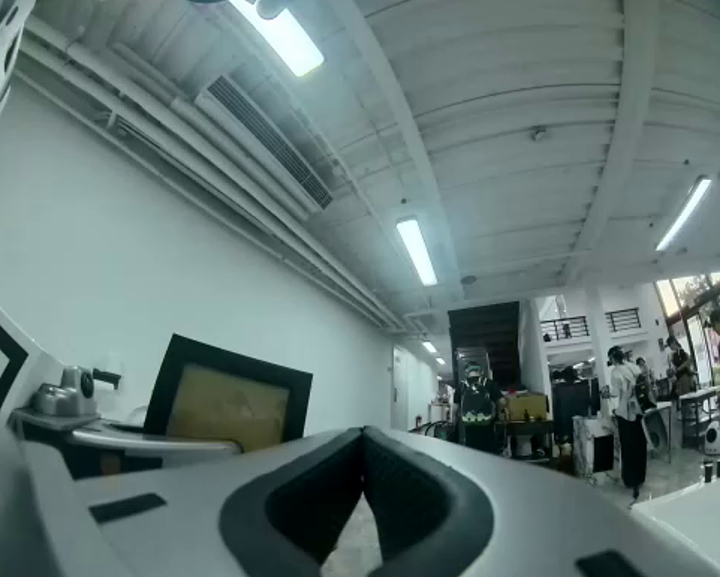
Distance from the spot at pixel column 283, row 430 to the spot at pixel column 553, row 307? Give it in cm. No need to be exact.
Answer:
1053
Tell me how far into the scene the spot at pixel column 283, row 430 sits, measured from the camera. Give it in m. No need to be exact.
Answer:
0.14
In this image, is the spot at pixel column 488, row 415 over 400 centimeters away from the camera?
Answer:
No
